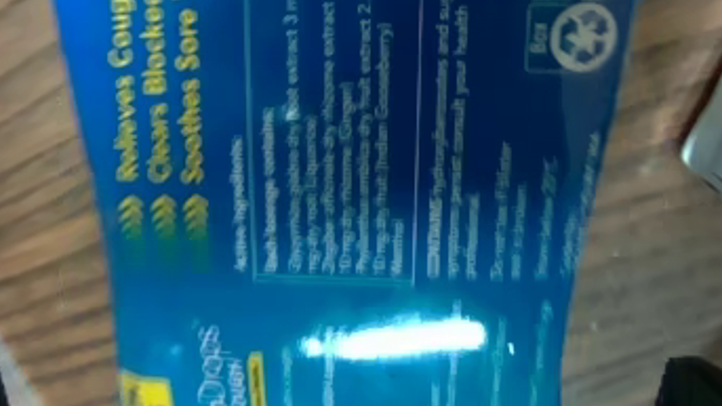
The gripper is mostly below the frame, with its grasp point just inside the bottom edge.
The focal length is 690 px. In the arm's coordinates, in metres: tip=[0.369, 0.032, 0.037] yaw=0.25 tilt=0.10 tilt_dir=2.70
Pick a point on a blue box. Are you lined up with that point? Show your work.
Blue box: at (342, 41)
Going straight down, the gripper lands at: (325, 341)
Offset right in the picture ≈ 0.002 m
Offset up in the picture ≈ 0.046 m
Picture right, in the arm's axes = (cos(yaw), sin(yaw)) = (cos(0.25), sin(0.25)) = (0.969, 0.247)
Picture up, in the arm's axes = (-sin(yaw), cos(yaw)) = (-0.247, 0.969)
Move = offset right × picture right + offset up × picture up = 0.002 × (0.969, 0.247) + 0.046 × (-0.247, 0.969) = (-0.009, 0.045) m
New position = tip + move = (0.369, 0.032) + (-0.009, 0.045) = (0.360, 0.077) m
Distance to move = √((-0.009)² + 0.045²) = 0.046 m
Lined up (within 0.02 m)? 0.046 ≥ 0.02, so no
